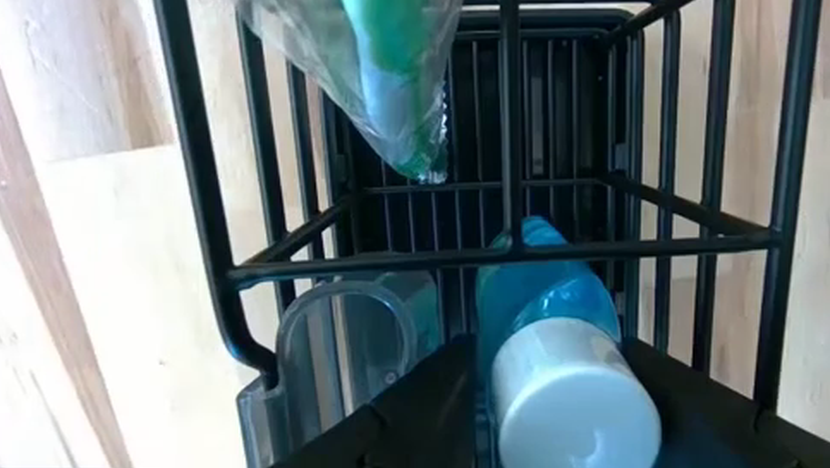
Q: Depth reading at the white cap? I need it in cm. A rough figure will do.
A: 8 centimeters.
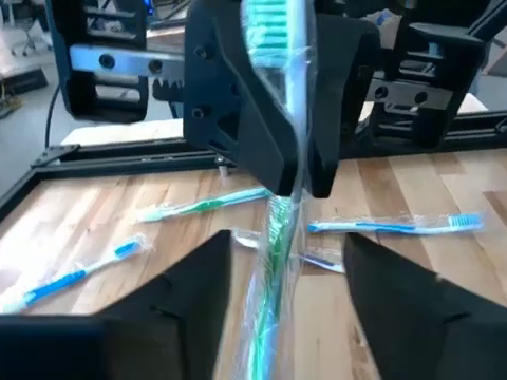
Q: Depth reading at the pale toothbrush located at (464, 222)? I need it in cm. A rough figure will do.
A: 36 centimeters.
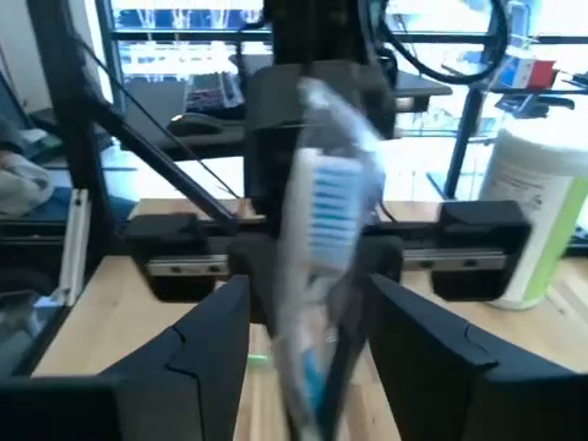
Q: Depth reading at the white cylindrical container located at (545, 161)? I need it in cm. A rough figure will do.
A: 40 centimeters.
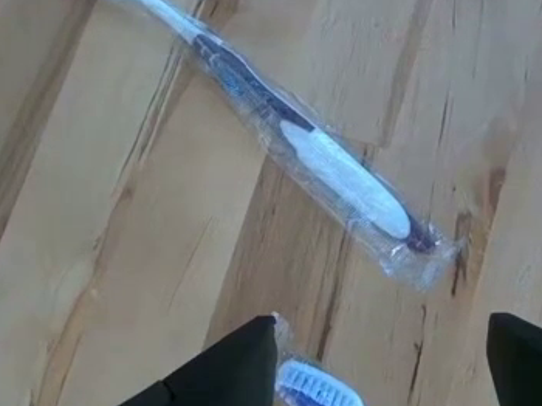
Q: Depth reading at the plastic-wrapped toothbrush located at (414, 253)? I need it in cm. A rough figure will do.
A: 18 centimeters.
